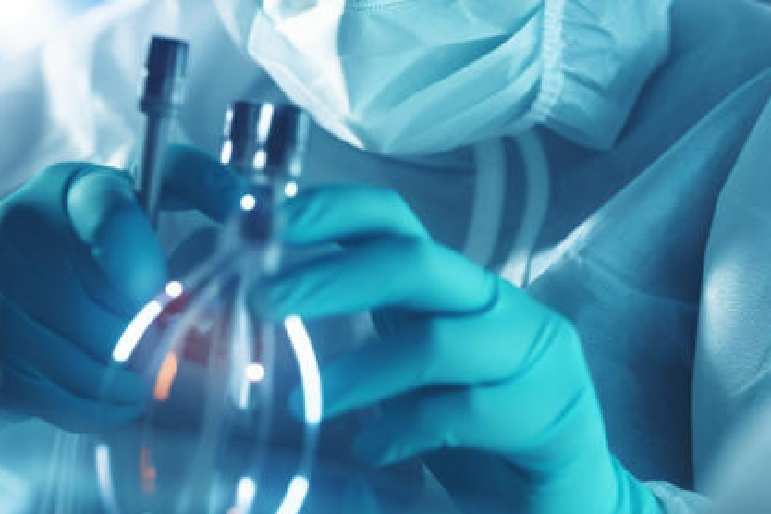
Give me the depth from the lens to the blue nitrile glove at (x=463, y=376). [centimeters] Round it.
63cm from the camera.

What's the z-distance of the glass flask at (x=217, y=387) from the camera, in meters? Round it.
Its depth is about 0.59m.

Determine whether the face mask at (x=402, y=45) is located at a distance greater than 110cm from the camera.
nope

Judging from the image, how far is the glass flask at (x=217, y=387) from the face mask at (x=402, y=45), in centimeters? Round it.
Approximately 23cm.

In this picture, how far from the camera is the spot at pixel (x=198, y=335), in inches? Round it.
The depth is 23in.

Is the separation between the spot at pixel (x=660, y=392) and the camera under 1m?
yep

